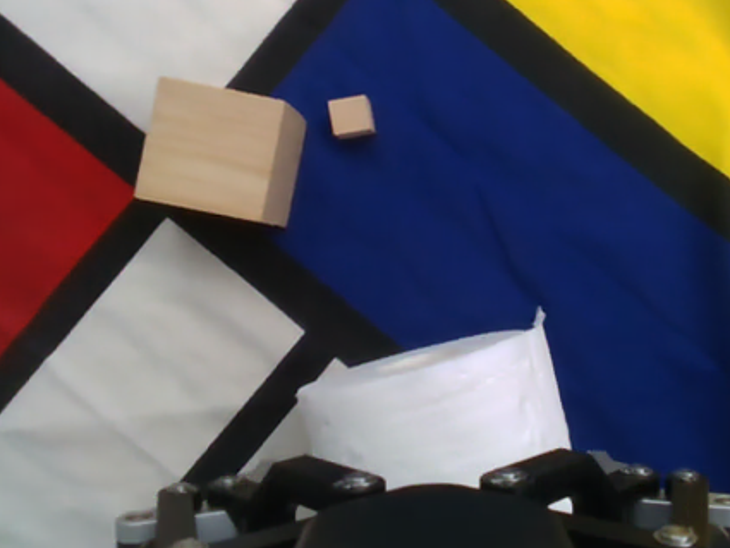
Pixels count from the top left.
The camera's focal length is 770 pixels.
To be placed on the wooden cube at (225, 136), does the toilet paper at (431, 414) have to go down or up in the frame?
Up.
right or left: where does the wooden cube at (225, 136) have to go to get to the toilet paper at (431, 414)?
Right.
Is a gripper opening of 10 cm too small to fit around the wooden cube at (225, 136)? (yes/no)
No.
